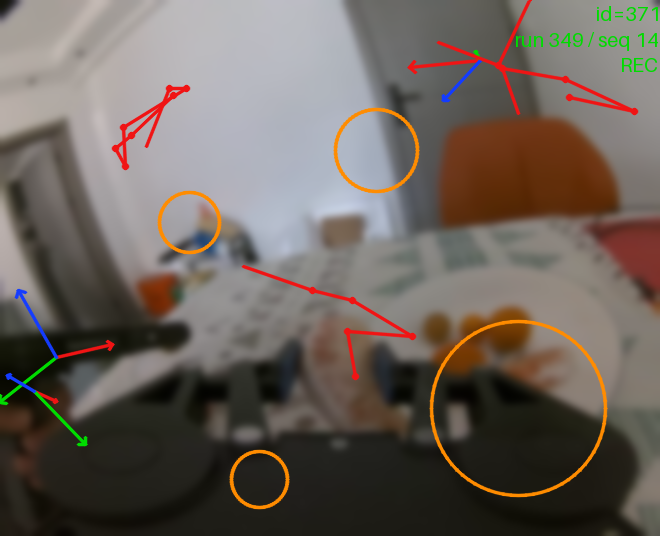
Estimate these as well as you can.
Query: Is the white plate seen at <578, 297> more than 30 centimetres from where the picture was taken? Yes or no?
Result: No
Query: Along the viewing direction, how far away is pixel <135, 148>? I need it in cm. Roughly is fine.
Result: 187
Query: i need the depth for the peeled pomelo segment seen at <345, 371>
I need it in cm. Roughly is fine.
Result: 11
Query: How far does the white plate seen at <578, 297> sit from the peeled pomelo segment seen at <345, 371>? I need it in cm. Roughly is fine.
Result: 22
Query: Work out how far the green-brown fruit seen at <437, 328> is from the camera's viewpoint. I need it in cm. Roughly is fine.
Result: 25
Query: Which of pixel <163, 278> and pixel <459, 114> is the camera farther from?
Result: pixel <163, 278>
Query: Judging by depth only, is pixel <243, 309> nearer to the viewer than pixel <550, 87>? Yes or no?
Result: Yes
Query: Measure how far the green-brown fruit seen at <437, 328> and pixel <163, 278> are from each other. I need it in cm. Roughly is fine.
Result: 241
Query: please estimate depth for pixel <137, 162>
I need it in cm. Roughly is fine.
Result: 193
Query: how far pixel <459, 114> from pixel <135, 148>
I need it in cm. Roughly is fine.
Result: 228
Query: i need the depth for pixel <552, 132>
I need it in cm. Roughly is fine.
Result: 58
